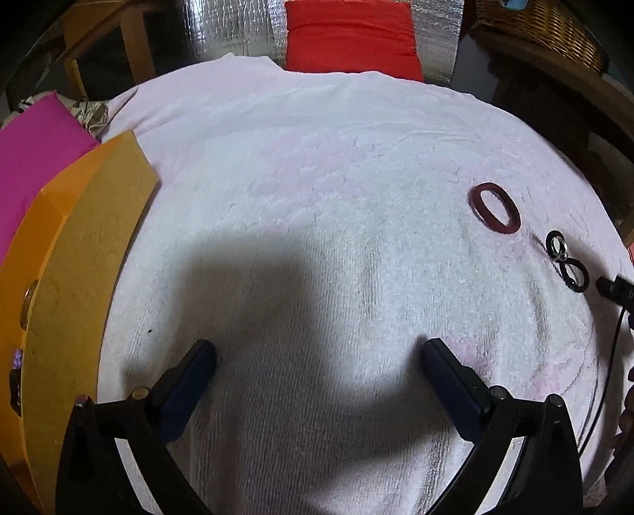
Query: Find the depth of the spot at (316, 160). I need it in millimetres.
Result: 184 millimetres
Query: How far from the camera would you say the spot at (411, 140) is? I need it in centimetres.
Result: 20.0 centimetres
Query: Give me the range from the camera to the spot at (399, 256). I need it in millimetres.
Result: 131 millimetres
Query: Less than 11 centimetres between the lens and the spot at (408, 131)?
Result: nope
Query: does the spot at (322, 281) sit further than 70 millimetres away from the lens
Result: yep
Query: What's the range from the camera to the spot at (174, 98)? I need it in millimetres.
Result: 342 millimetres
